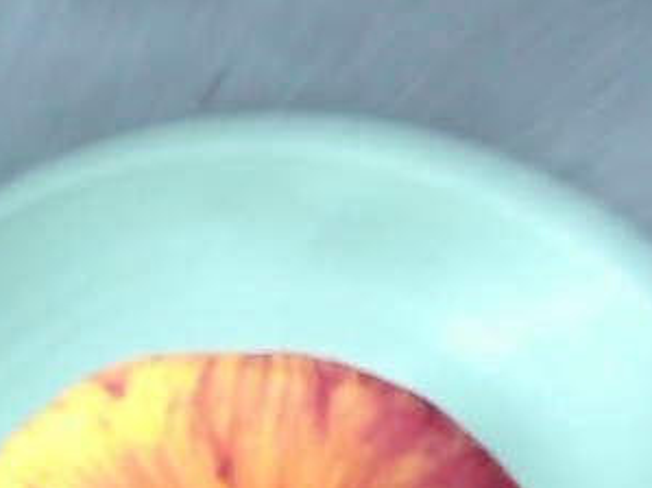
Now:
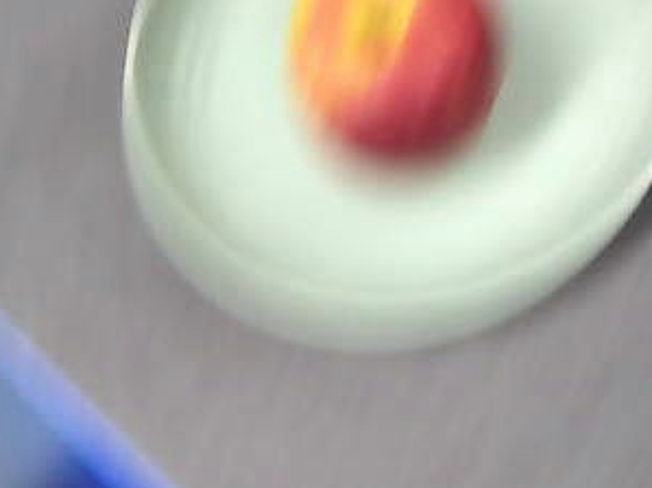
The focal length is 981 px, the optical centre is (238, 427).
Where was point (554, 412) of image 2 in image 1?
out of view
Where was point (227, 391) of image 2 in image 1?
out of view
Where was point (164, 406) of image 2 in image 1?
out of view
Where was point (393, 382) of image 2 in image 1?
out of view
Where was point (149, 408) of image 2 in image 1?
out of view
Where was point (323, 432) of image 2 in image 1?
out of view
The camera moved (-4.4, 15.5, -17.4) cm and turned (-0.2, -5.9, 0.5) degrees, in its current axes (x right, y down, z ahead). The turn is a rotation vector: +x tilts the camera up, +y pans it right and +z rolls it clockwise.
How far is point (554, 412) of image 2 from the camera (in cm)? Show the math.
Match in image 1: out of view, so can't triangulate
Depth ≈ 34.1 cm
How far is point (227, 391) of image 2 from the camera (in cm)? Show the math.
Match in image 1: out of view, so can't triangulate
Depth ≈ 36.9 cm
